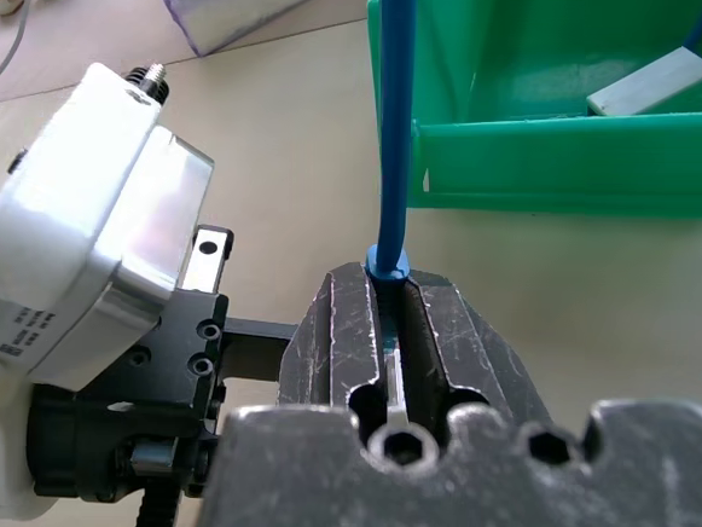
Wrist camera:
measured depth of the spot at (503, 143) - 14.5 cm
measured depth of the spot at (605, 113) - 17.5 cm
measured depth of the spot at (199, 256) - 14.1 cm
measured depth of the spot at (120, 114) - 7.8 cm
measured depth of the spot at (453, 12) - 19.4 cm
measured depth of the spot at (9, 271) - 6.5 cm
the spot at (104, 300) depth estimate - 7.3 cm
